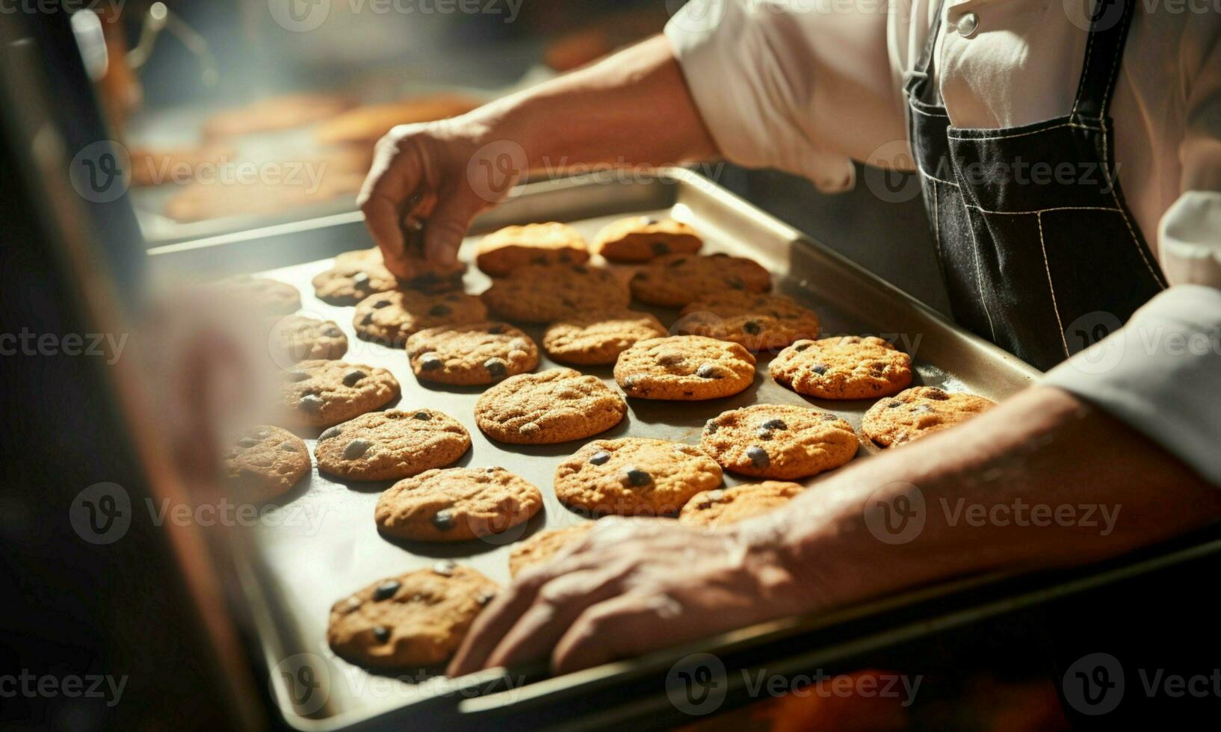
how far away is the golden brown cookie at (409, 618) from the camera in this shot
A. 66.0 centimeters B. 46.9 centimeters
A.
Work out how long the golden brown cookie at (409, 618) is.
A. 13.6 centimeters B. 8.3 centimeters
B.
